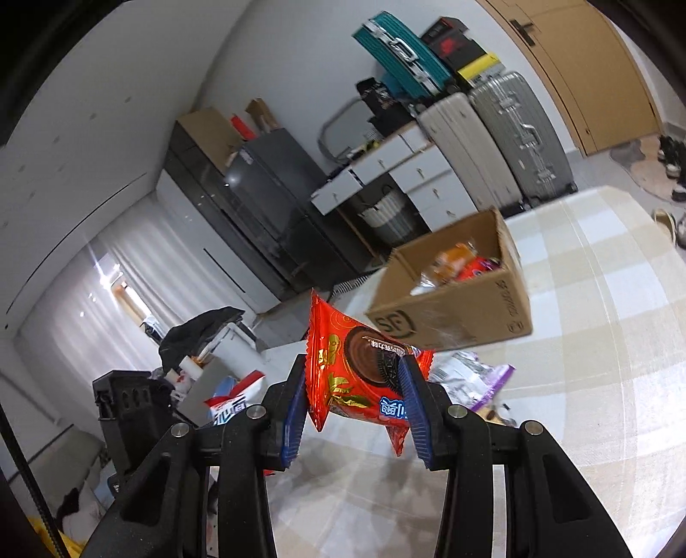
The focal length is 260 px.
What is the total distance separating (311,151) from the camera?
7.112 feet

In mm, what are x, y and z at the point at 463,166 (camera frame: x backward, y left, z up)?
(-1340, -644, 785)

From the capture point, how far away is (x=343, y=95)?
1682 millimetres

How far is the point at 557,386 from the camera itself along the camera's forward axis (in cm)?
20.7

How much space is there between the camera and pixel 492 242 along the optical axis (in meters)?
0.387

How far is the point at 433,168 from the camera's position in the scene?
143.5 cm

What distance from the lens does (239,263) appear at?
10.184 ft

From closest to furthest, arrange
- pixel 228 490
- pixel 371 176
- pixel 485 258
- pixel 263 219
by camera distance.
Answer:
pixel 228 490, pixel 485 258, pixel 371 176, pixel 263 219

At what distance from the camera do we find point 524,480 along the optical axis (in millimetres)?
52

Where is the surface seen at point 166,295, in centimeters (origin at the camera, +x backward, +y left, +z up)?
(-293.1, 258.3, 4.2)

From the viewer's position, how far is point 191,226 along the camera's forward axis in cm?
297.0

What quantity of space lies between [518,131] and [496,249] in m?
1.229

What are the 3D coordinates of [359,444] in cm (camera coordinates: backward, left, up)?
(-33.8, -0.5, -20.9)

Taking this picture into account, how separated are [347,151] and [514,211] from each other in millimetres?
1403

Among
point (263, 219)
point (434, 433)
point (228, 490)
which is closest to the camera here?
point (228, 490)

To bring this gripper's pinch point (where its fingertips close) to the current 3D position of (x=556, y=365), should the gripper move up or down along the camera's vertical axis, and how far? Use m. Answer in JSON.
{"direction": "down", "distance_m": 0.039}

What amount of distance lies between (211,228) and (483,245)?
129.00 inches

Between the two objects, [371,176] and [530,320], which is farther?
[371,176]

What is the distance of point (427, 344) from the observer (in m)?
0.381

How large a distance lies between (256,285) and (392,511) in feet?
11.050

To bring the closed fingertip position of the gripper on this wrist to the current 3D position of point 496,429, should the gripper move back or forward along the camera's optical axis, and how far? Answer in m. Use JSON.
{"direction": "back", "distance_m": 0.057}

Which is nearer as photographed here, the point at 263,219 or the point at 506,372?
the point at 506,372

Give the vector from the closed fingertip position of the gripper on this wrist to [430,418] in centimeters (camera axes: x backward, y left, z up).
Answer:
(5.0, -2.4, -0.4)

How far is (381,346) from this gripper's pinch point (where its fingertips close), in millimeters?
20

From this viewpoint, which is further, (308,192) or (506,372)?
(308,192)

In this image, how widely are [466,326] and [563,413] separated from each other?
0.561 ft

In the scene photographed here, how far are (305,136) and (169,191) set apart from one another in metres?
2.104
